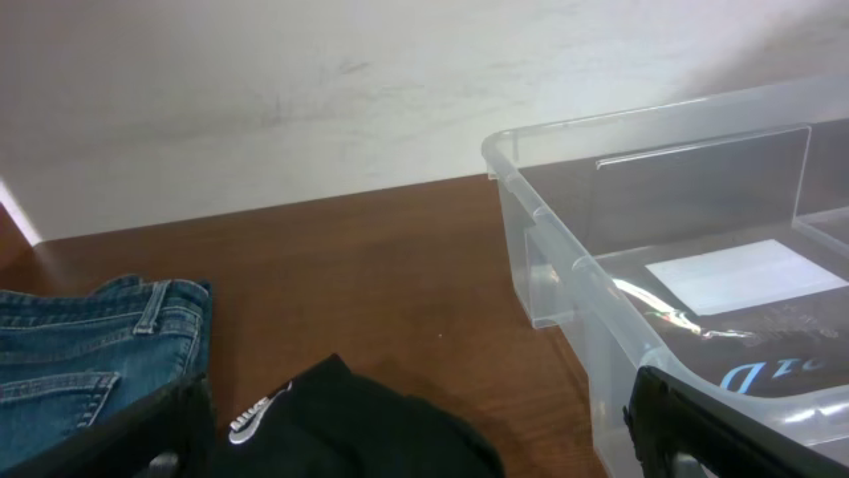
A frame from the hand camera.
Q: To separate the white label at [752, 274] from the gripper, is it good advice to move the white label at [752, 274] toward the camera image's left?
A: No
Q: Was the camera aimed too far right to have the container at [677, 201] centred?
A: No
